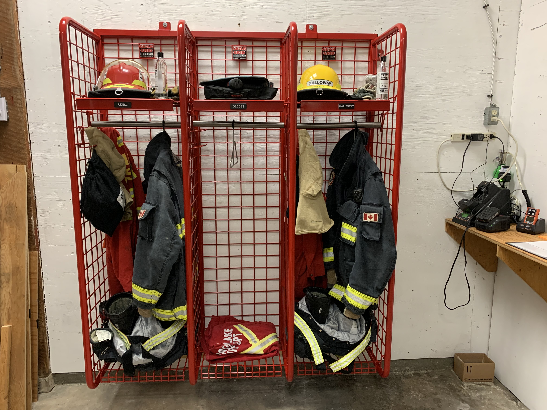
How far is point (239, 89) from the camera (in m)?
1.797
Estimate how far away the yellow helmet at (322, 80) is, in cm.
190.0
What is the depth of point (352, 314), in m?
1.985
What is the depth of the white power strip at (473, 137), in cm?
232.8
